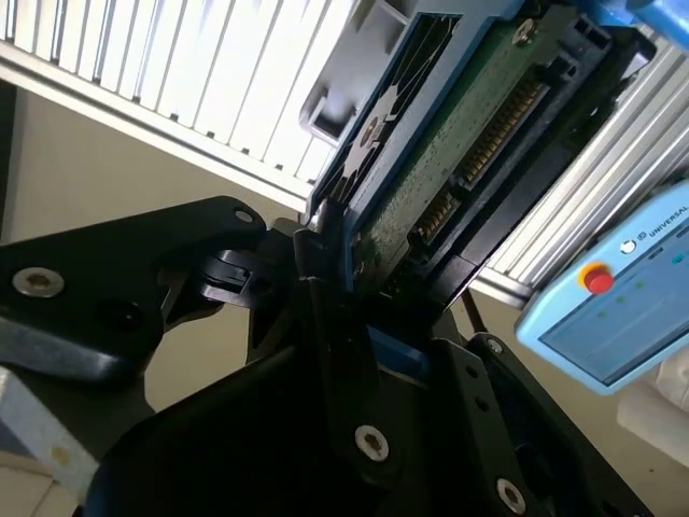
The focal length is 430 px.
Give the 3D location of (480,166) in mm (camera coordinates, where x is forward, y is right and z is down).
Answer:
(100, 32, -21)

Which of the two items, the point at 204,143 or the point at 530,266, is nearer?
the point at 204,143

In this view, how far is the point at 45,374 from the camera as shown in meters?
0.06

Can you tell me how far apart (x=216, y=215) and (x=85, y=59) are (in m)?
0.43

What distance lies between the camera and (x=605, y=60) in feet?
0.28

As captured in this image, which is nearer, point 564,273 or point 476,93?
point 476,93

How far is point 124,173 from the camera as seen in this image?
1.35m

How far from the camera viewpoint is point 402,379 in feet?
0.32

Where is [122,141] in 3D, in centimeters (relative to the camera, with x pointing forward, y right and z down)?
(129.3, -67.3, -34.9)

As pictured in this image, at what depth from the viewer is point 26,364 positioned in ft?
0.21

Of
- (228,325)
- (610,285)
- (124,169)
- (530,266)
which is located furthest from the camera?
(228,325)

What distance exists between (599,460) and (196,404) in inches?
3.31

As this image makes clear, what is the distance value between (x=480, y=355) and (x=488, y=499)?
0.173 ft

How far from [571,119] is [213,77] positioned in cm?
41.1

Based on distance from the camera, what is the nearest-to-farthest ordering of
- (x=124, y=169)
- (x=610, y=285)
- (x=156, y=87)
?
(x=156, y=87), (x=610, y=285), (x=124, y=169)

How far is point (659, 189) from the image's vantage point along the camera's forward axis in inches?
18.48

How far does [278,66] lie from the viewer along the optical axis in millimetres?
421

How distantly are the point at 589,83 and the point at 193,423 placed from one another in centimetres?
9.8

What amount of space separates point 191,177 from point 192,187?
0.04 metres

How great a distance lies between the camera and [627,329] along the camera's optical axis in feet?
1.82

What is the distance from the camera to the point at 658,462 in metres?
2.14

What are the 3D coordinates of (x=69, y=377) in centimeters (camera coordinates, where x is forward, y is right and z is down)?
(6.4, -4.2, 1.9)

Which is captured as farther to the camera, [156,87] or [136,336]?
[156,87]
